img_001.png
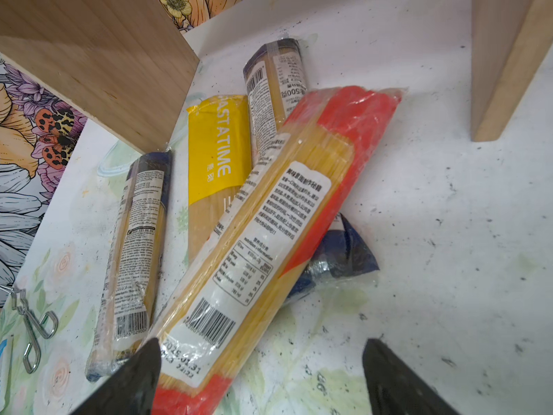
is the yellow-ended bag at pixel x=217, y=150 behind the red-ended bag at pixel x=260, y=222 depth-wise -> yes
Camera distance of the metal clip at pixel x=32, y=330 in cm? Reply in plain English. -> The camera is separated from the metal clip at pixel x=32, y=330 by 34.6 cm.
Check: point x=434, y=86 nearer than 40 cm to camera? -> yes
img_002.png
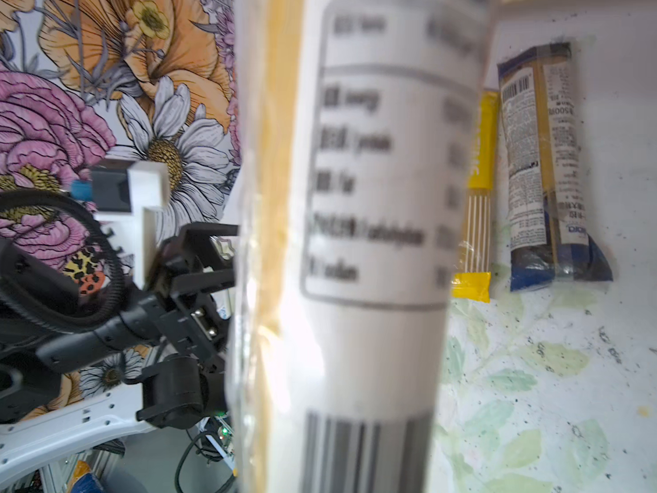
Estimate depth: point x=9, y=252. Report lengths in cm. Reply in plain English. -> Point x=9, y=252 lies at roughly 19.7 cm from the camera.
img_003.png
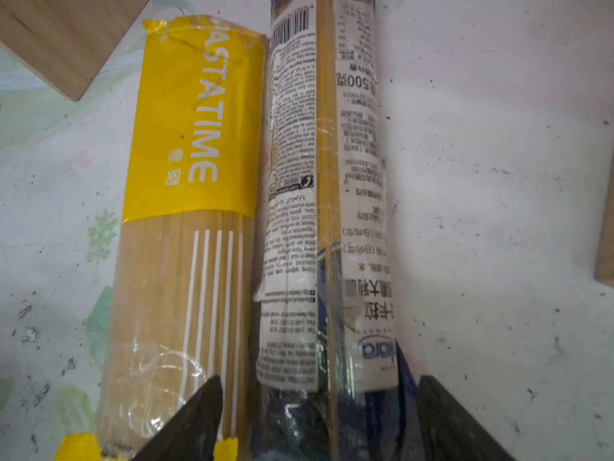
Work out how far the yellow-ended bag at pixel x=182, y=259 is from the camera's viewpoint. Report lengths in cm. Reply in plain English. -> The range from the camera to the yellow-ended bag at pixel x=182, y=259 is 13.3 cm.
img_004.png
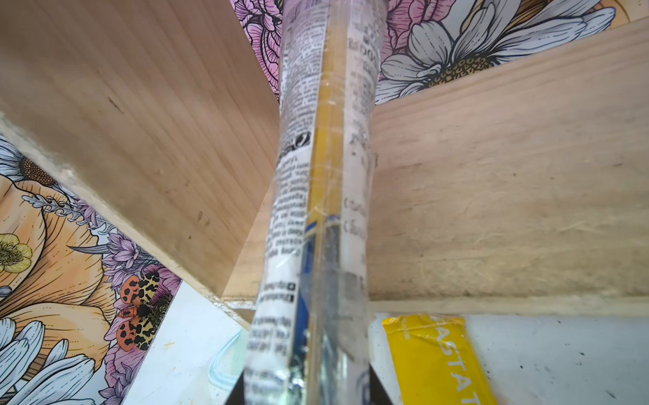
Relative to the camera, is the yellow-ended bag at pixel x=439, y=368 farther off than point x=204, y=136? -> yes
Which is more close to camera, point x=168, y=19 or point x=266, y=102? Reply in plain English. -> In this photo, of point x=168, y=19 and point x=266, y=102, the one closer to the camera is point x=168, y=19.
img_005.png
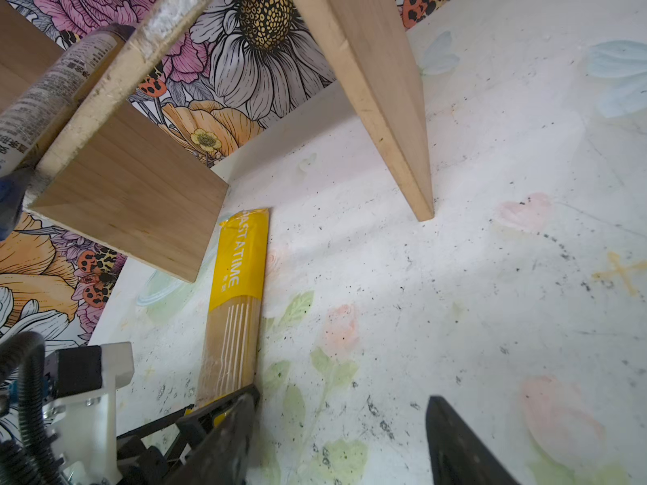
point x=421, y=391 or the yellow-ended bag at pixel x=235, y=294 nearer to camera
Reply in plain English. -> Of point x=421, y=391 and the yellow-ended bag at pixel x=235, y=294, the shallower in depth is point x=421, y=391.
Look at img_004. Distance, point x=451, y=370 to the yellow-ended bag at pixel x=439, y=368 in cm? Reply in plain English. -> The estimated distance from the yellow-ended bag at pixel x=439, y=368 to point x=451, y=370 is 1.1 cm.
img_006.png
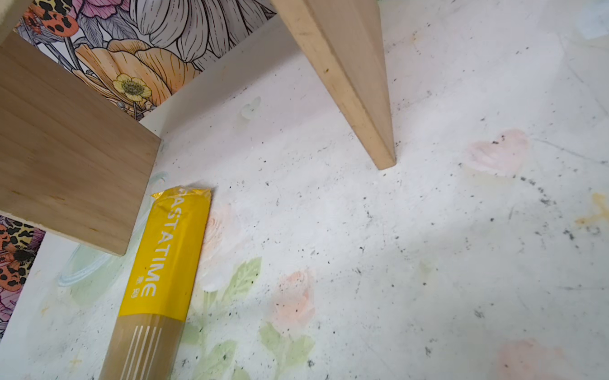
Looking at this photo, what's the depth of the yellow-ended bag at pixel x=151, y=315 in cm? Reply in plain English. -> The yellow-ended bag at pixel x=151, y=315 has a depth from the camera of 27.3 cm.
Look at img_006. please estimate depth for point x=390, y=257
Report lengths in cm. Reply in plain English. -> Point x=390, y=257 appears at a camera distance of 20.6 cm.
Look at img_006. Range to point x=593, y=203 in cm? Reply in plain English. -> Point x=593, y=203 lies at roughly 15.7 cm from the camera.
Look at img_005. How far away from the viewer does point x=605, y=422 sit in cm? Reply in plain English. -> Relative to the camera, point x=605, y=422 sits at a depth of 12.7 cm.
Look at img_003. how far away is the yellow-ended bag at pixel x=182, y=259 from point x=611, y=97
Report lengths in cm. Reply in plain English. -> Point x=611, y=97 and the yellow-ended bag at pixel x=182, y=259 are 26.2 cm apart.
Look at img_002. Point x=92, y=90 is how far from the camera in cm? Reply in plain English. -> The estimated depth of point x=92, y=90 from the camera is 54.6 cm.
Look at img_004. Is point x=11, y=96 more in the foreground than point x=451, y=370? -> yes
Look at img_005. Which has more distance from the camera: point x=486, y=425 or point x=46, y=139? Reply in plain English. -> Looking at point x=46, y=139 and point x=486, y=425, the one further back is point x=46, y=139.
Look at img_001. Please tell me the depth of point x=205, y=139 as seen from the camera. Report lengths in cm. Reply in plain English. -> The distance from the camera to point x=205, y=139 comes out to 27.7 cm.
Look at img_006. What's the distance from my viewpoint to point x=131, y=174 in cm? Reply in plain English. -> Along the camera's viewing axis, point x=131, y=174 is 47.1 cm out.
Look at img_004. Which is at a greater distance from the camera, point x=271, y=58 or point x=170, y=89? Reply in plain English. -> Between point x=271, y=58 and point x=170, y=89, the greater distance from the camera belongs to point x=271, y=58.
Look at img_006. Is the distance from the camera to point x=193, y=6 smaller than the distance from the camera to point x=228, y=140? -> no
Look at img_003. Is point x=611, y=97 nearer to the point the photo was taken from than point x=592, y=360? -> no
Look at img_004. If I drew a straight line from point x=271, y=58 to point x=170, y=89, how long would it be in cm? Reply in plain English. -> distance from point x=271, y=58 to point x=170, y=89 is roughly 26.8 cm
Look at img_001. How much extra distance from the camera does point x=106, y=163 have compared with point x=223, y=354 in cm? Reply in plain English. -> Taking point x=223, y=354 as the reference, point x=106, y=163 is farther away by 29.7 cm.
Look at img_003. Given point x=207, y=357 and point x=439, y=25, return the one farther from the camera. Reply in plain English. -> When point x=207, y=357 and point x=439, y=25 are compared by camera distance, the farther is point x=439, y=25.
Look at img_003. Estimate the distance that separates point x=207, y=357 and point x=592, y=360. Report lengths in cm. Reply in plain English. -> distance from point x=207, y=357 to point x=592, y=360 is roughly 17.9 cm
